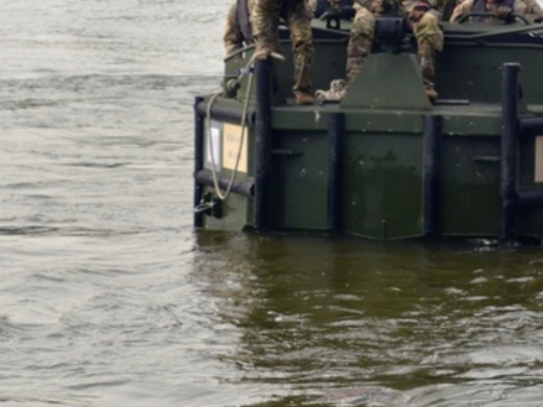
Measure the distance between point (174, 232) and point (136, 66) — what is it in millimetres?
15436

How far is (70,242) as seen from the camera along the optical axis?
1495 centimetres

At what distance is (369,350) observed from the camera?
11.0 m

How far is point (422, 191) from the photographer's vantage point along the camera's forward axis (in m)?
13.7

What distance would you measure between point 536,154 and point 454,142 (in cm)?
57

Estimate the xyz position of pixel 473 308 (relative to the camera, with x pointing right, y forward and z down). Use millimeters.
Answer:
(1227, 12106, 636)

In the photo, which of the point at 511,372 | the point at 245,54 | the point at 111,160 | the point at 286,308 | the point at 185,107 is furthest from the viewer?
the point at 185,107

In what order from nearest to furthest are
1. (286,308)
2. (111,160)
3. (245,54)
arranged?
(286,308), (245,54), (111,160)

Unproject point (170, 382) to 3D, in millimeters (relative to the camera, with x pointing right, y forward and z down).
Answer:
(-522, 10318, 926)

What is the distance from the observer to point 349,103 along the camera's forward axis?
1358cm

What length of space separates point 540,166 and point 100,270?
123 inches

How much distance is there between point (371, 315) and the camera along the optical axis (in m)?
12.0

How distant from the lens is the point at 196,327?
11.8 meters

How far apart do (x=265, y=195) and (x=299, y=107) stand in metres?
0.71

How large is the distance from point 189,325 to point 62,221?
4262 mm

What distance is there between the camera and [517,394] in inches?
388

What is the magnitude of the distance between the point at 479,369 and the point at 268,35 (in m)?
4.07

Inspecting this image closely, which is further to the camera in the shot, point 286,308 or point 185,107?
point 185,107

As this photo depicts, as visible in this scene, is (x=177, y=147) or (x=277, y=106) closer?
(x=277, y=106)

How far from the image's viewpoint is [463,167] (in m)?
13.6

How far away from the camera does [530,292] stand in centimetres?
1258

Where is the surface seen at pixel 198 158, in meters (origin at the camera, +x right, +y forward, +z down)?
(-0.55, 14.95, -0.33)

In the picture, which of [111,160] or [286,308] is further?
[111,160]
